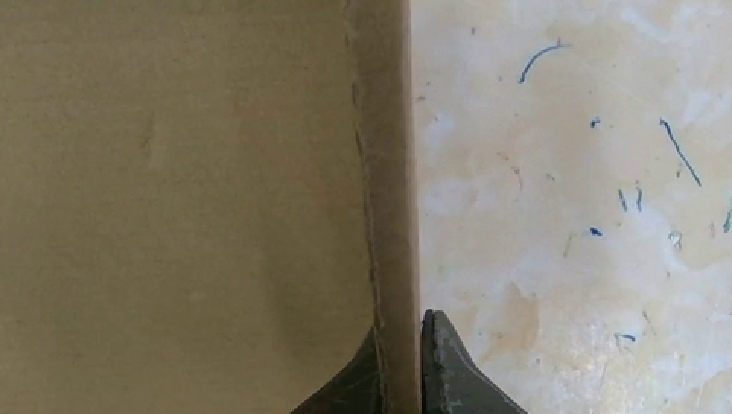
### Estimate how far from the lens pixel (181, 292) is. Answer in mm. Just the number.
151

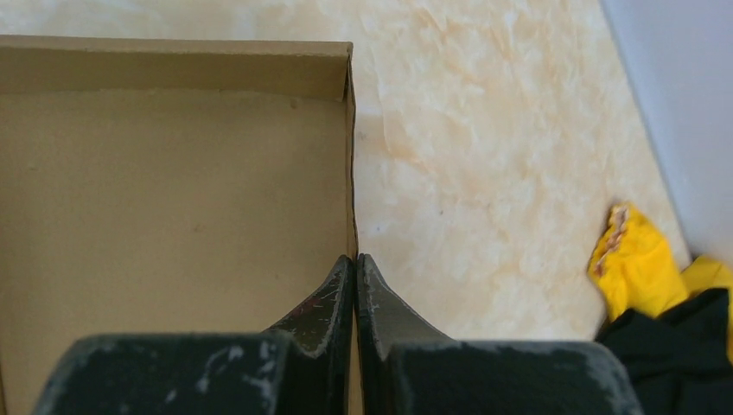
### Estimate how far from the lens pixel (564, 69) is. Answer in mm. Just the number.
324

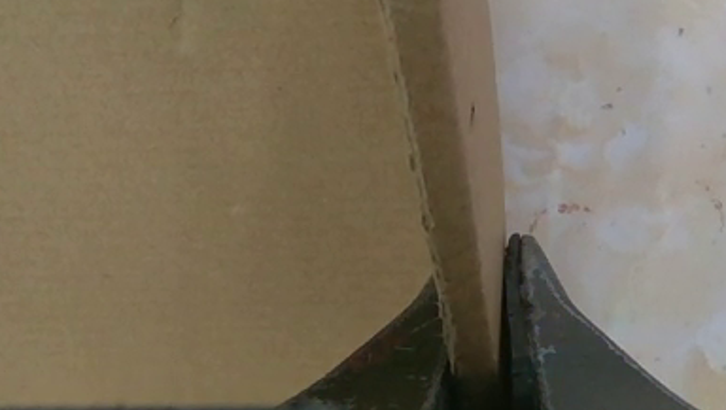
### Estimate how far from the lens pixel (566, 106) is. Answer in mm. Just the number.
210

